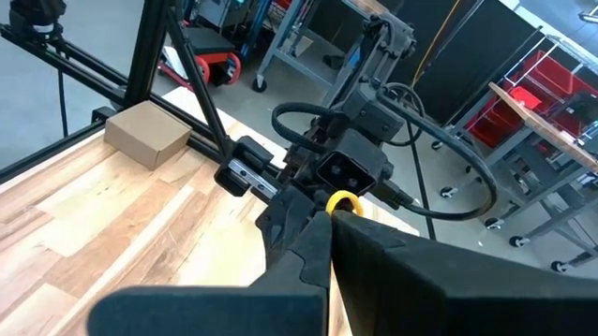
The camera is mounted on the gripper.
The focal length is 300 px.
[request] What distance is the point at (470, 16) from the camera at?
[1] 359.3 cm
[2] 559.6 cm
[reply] 1
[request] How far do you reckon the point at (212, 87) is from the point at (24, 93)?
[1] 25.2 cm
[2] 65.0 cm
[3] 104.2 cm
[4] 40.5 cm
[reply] 3
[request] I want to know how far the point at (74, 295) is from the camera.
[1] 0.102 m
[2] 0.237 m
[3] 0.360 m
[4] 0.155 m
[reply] 3
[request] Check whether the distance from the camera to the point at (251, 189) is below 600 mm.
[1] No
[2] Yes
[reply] 2
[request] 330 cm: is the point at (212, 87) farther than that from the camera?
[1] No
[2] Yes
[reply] 1
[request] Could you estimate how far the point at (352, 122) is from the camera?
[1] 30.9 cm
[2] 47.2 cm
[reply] 1
